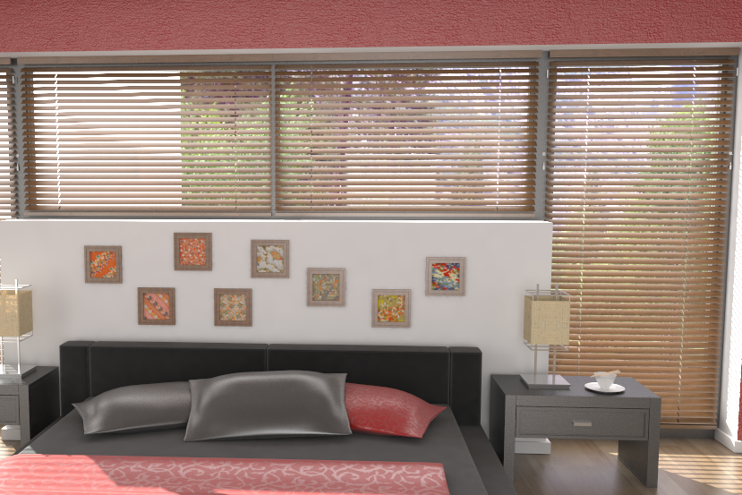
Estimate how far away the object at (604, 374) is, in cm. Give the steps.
Endpoints: (593, 374), (618, 372)
Real size: about 11.9 cm
Size in pixels = sqrt((618 - 593)^2 + (374 - 372)^2) = 25 px
Focal length: about 790 px
Depth = focal length * real size / size in pixels = 790 * 11.9 / 25 = 376.0 cm
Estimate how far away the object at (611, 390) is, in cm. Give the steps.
Endpoints: (584, 386), (625, 389)
Real size: about 19.3 cm
Size in pixels = sqrt((625 - 584)^2 + (389 - 386)^2) = 41 px
Depth = focal length * real size / size in pixels = 790 * 19.3 / 41 = 371.9 cm
